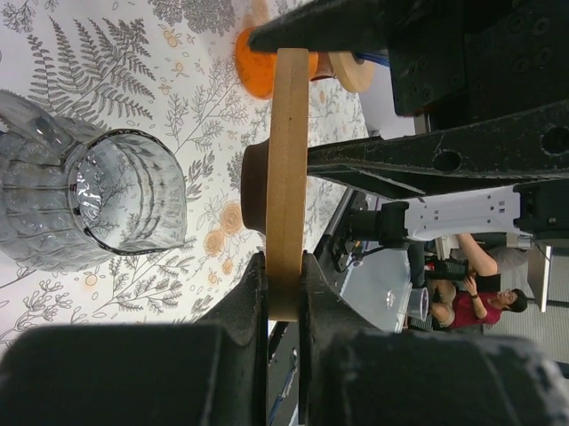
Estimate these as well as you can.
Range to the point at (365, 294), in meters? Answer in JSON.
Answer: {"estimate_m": 0.800}
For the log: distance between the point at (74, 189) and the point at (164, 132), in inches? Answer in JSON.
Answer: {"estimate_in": 6.7}
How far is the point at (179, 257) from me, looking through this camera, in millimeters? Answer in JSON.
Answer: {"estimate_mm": 356}
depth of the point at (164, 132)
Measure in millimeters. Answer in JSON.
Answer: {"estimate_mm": 339}
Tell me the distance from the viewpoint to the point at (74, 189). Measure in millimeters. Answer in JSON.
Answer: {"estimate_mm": 183}
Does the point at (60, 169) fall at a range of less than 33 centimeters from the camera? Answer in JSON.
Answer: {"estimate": true}
